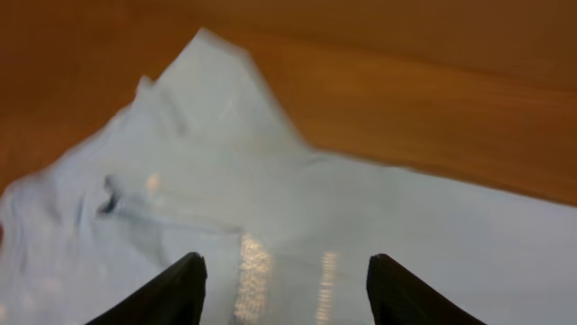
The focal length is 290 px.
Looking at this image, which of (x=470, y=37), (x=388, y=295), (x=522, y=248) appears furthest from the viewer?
(x=470, y=37)

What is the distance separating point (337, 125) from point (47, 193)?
1.057 feet

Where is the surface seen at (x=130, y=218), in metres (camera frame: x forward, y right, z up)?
(0.297, -0.159, -0.058)

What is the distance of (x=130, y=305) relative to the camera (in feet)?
0.198

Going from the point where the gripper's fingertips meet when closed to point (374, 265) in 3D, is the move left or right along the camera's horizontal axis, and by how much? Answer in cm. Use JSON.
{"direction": "right", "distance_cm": 2.7}

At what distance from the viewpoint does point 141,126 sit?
334 mm

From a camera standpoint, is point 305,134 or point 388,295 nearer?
point 388,295

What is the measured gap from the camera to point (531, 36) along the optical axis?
13.31 inches

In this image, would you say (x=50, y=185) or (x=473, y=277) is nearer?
(x=473, y=277)

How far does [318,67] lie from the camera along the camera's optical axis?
0.376 m

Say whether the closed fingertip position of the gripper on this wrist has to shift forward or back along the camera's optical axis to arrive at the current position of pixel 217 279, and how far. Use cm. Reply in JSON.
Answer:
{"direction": "forward", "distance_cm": 18.1}

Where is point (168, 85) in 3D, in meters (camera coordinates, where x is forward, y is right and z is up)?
(0.356, -0.144, 0.093)

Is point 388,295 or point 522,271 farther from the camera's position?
point 522,271

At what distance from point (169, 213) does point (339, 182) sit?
0.593ft

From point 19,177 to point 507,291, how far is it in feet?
1.671

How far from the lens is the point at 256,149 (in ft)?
1.080

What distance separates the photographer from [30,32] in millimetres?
390

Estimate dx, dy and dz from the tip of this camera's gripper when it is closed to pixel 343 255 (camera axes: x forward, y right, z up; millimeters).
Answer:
(191, 57, -57)

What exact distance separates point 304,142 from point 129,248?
21.1 centimetres

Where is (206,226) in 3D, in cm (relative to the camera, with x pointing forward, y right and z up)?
(29.5, -8.1, -6.5)

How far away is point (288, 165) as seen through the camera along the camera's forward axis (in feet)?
1.057

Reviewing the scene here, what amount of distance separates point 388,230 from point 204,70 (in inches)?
11.26

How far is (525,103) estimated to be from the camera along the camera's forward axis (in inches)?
14.16

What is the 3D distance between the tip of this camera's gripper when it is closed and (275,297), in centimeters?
19.8

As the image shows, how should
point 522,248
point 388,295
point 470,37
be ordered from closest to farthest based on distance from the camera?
point 388,295 → point 522,248 → point 470,37

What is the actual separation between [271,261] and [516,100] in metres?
0.356

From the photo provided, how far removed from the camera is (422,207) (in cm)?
30.6
